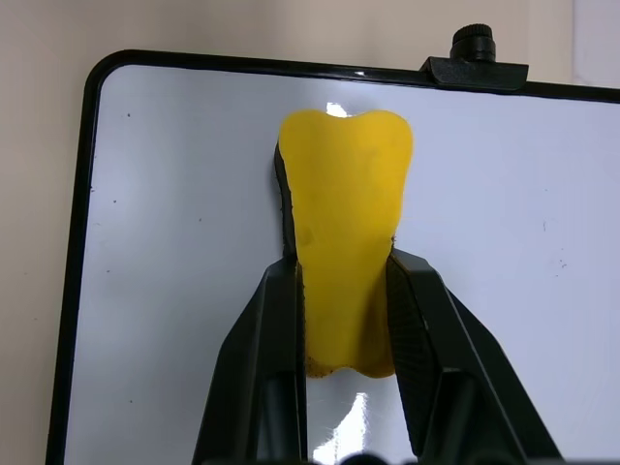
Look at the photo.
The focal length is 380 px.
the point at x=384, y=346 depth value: 3.7 inches.
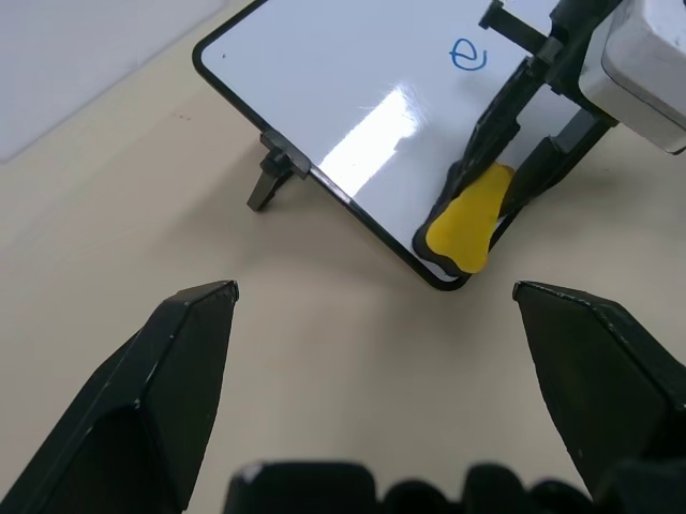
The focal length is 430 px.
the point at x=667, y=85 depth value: 4.4 inches.
